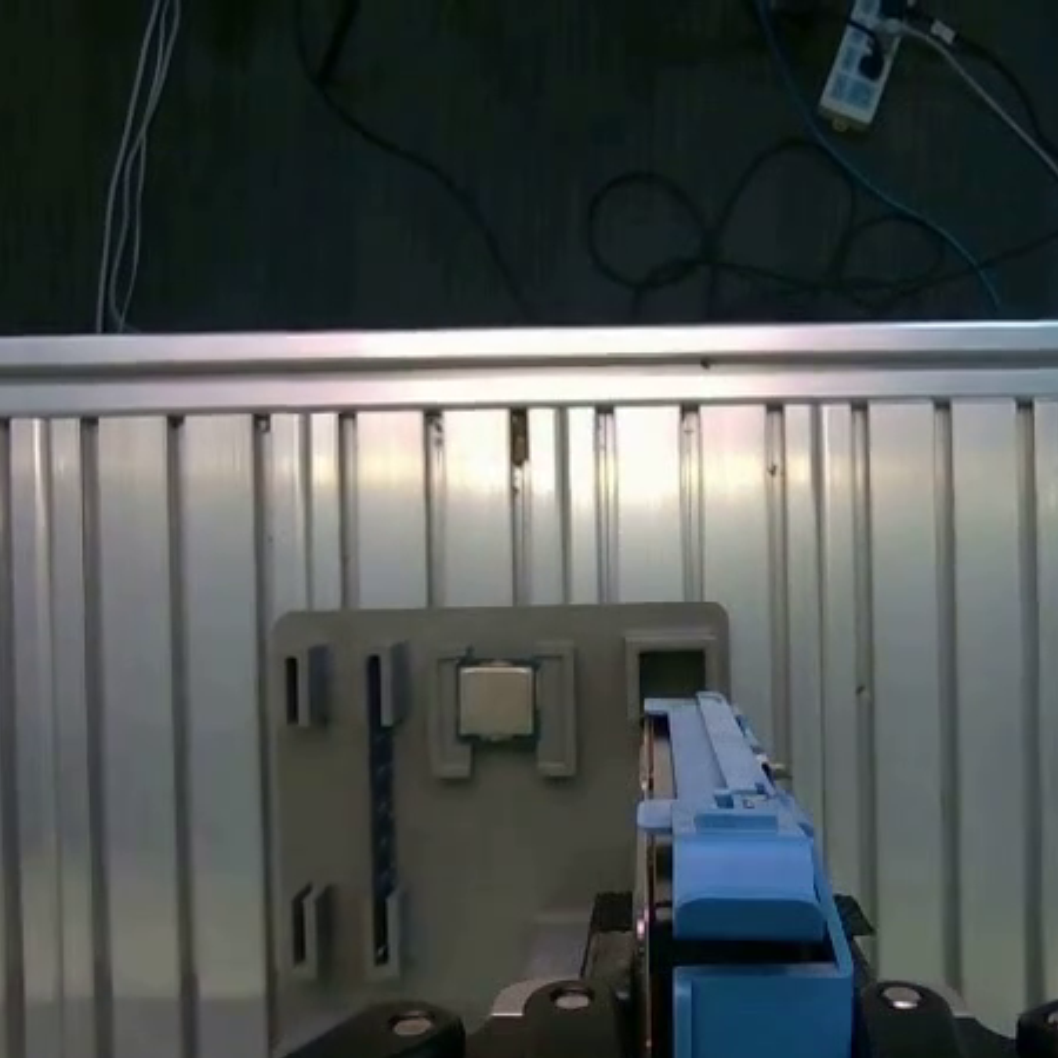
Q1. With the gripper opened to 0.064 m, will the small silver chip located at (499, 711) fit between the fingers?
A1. yes

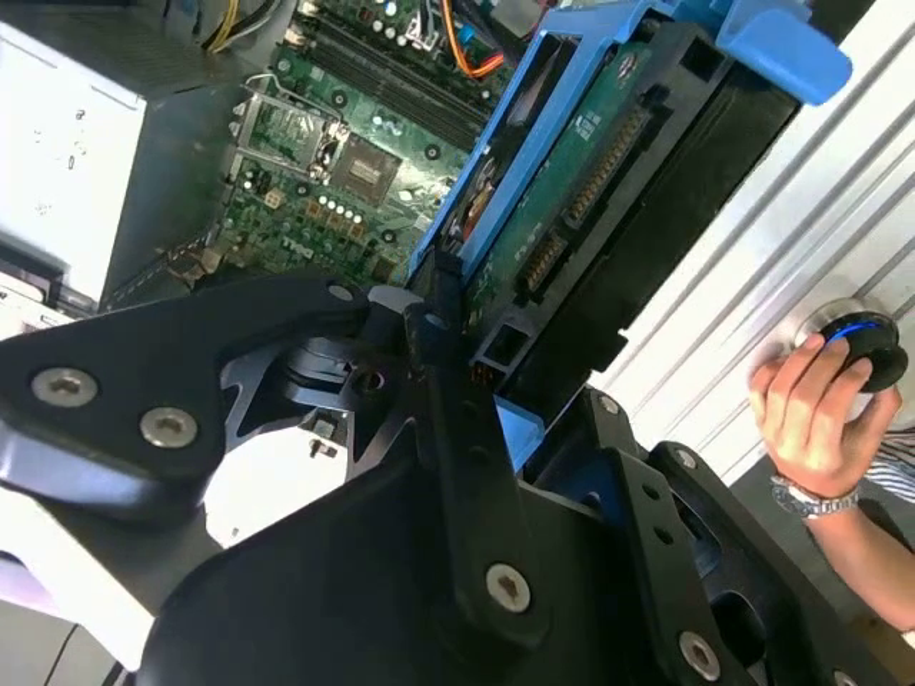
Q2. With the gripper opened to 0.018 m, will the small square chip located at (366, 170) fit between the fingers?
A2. no

